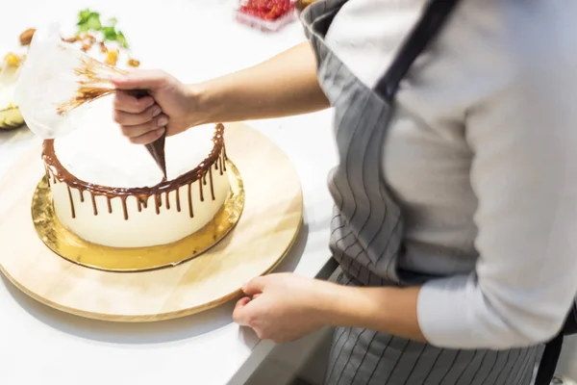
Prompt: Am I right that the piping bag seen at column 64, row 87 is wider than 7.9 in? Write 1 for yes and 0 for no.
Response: 0

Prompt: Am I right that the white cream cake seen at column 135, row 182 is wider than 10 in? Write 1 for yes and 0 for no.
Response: 0

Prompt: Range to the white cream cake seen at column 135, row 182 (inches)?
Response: 44.3

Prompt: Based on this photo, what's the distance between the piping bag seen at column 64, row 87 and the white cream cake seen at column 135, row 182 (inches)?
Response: 5.1

